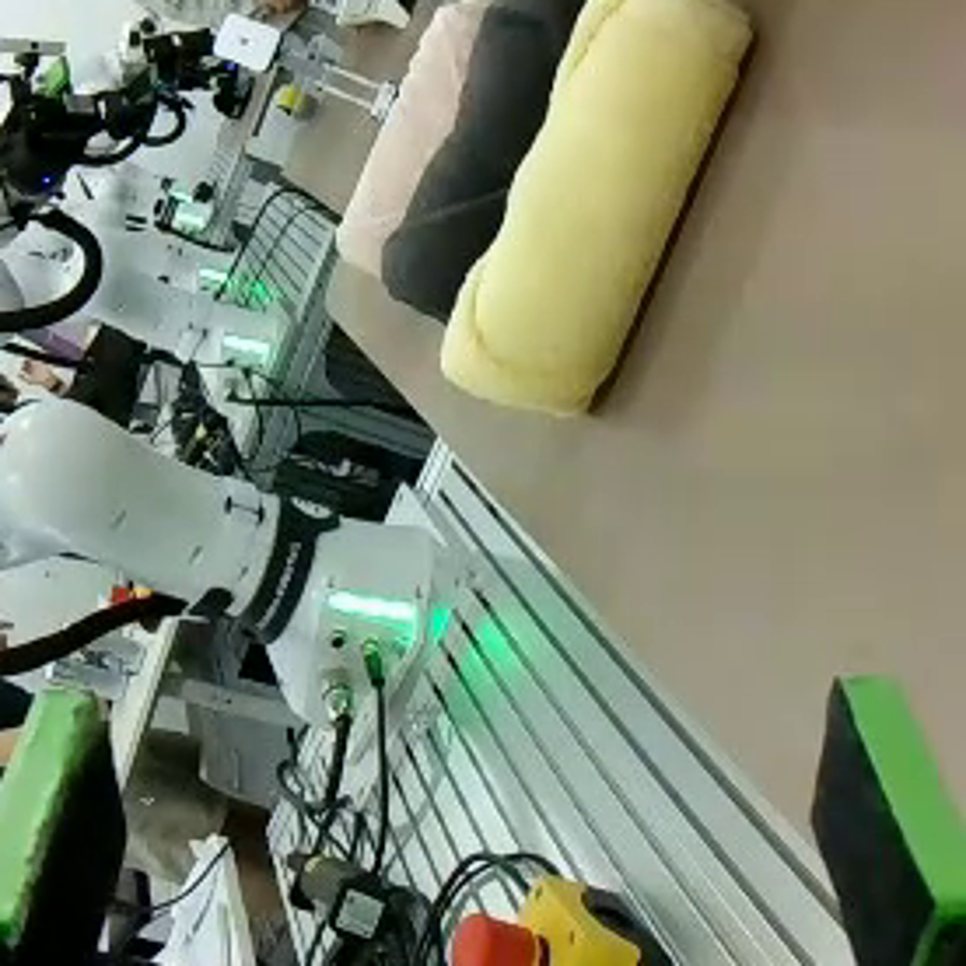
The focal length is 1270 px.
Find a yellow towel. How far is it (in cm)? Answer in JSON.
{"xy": [593, 187], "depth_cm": 55.9}
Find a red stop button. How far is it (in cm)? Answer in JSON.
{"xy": [544, 960], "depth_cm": 62.1}
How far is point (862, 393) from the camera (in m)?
0.421
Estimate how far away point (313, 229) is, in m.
2.456
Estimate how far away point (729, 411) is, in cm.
49.4
